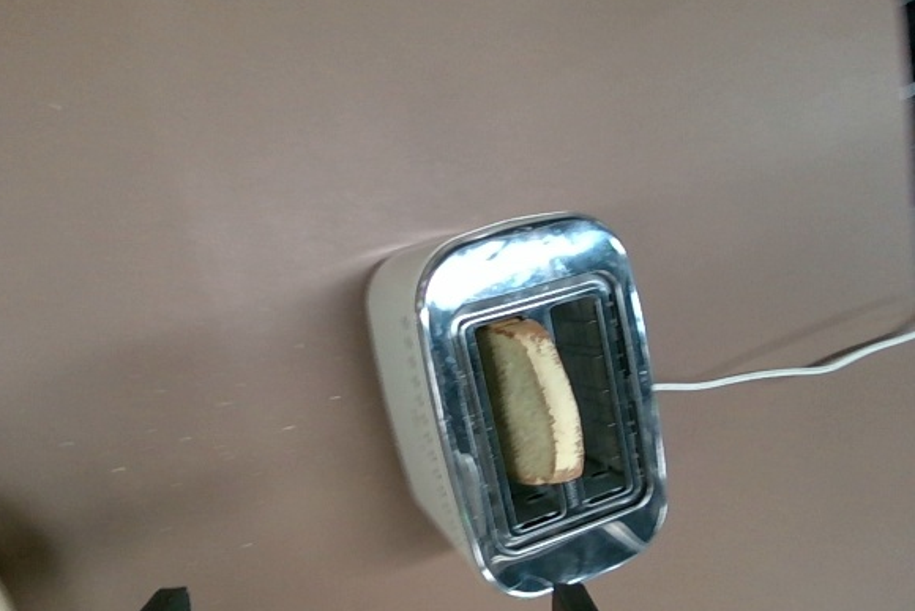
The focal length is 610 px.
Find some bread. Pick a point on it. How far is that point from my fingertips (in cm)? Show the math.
Where the fingertips would meet: at (373, 596), depth ≈ 16.4 cm
Bread: at (534, 403), depth ≈ 37.0 cm
Forward = object depth - fingertip depth = 37.0 - 16.4 = 20.6 cm
Right of the fingertips ≈ 8.3 cm
Down from the fingertips ≈ -4.2 cm
Distance = √(forward² + right² + down²) = √(20.6² + 8.3² + (-4.2)²) = 22.6 cm
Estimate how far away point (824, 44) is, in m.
0.626
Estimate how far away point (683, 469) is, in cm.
64.6
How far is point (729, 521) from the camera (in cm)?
67.0
